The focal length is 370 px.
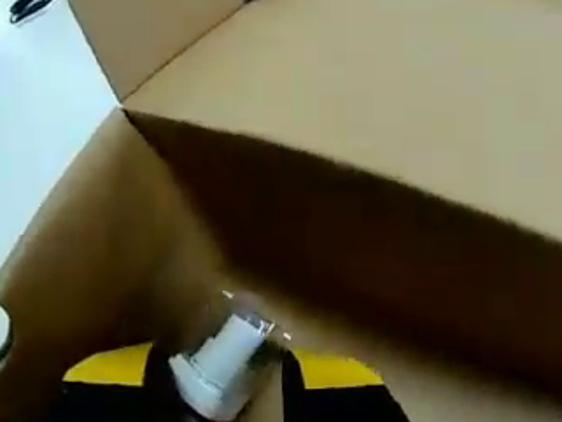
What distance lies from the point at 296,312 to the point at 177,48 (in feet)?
0.346

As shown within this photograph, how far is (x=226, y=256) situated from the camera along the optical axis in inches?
5.53

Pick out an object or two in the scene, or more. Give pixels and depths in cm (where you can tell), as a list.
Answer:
- brown cardboard shoe box (79,228): 8.5 cm
- clear cap (224,345)

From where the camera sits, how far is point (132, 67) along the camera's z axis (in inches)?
3.57

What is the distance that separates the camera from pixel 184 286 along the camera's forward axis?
0.420 feet

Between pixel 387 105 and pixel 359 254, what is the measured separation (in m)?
0.038

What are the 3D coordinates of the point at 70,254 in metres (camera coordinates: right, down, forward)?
(-0.054, 0.012, 0.085)

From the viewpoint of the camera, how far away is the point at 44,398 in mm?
85

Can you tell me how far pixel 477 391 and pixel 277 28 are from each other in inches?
5.55

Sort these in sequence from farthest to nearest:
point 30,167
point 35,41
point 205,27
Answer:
point 35,41, point 30,167, point 205,27

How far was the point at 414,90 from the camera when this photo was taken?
74mm

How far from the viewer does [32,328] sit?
79 mm

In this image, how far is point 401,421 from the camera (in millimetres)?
73

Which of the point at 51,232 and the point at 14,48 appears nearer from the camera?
the point at 51,232

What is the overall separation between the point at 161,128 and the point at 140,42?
2.9 cm

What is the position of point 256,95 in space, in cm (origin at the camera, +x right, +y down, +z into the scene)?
(-0.5, -2.6, 8.1)

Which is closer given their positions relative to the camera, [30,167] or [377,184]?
[377,184]

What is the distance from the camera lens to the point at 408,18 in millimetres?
95
